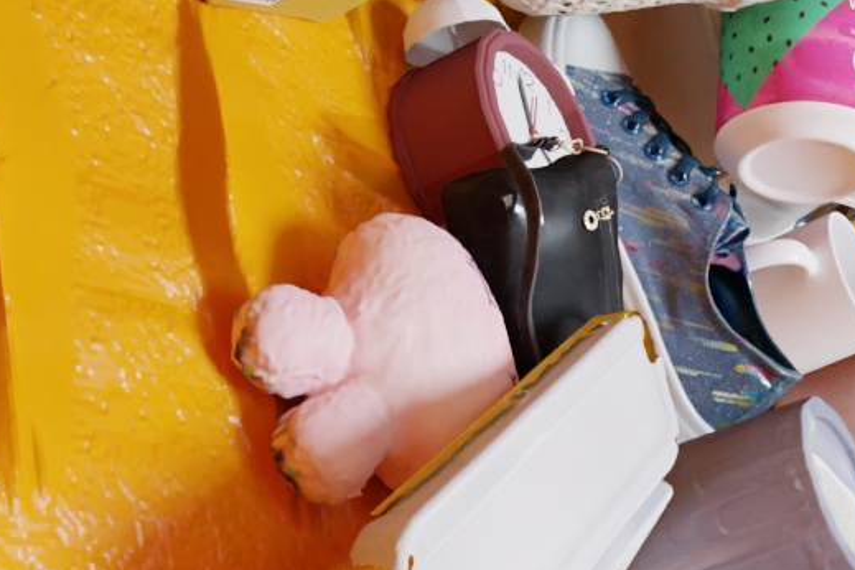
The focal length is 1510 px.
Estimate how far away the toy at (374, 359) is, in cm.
49.2
